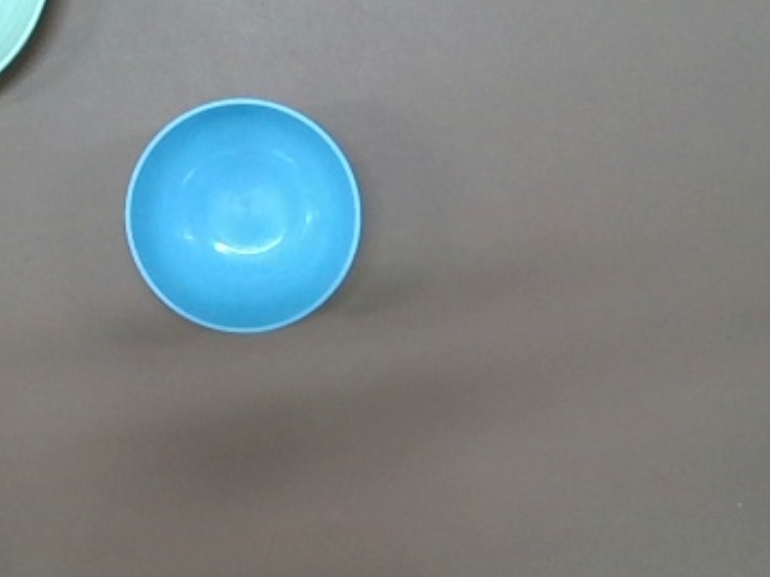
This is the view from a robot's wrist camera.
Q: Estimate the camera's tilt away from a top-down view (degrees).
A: 13
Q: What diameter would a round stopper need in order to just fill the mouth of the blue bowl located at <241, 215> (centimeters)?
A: 12.3
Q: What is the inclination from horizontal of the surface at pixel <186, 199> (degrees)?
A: 29
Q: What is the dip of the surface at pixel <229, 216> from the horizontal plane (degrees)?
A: 7
